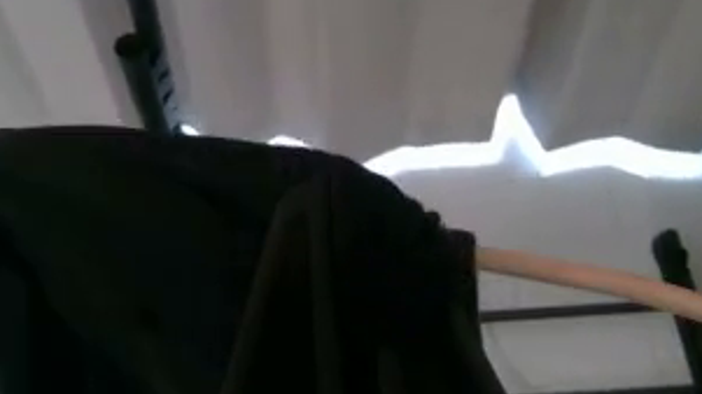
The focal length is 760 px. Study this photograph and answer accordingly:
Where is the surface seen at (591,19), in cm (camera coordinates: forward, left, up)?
(115.1, -34.6, 25.8)

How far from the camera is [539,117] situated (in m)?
1.33

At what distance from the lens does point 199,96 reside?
1222mm

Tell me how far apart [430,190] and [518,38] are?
29.2 centimetres

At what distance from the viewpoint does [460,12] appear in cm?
113.1

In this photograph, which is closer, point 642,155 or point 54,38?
point 54,38

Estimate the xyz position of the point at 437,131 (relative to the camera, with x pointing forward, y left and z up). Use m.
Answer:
(1.329, -0.144, 0.112)

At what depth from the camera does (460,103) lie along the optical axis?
128.3 centimetres

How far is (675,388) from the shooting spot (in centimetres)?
116.7

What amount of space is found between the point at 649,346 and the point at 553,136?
0.38 meters

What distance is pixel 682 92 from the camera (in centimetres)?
128.6

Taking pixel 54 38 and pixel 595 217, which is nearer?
pixel 54 38

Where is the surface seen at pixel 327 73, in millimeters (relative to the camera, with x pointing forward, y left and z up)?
(1182, 40, 191)

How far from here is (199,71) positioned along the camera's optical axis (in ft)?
3.87

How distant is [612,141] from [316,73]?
54.7 cm

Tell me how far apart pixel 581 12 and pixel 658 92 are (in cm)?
24.0

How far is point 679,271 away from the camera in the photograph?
1233mm

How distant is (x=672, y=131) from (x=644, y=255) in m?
0.23

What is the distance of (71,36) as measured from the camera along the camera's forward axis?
3.472 ft

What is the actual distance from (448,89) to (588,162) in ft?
0.96
